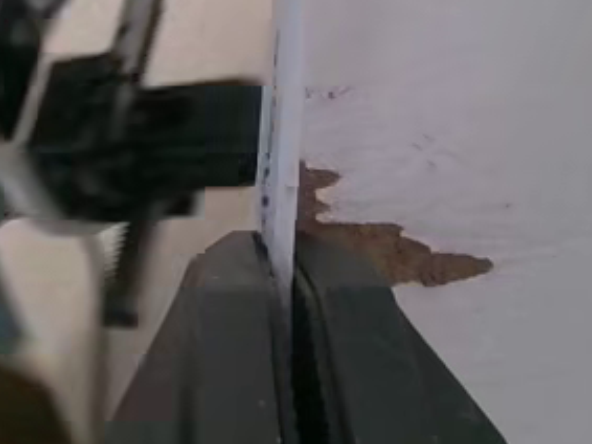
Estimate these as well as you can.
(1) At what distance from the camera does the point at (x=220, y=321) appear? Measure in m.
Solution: 0.074m
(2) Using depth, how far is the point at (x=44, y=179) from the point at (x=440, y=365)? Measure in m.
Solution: 0.199m
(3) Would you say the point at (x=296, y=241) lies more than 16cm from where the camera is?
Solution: no
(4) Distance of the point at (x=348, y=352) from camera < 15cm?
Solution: yes
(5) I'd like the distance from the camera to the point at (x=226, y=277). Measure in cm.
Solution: 8.0cm
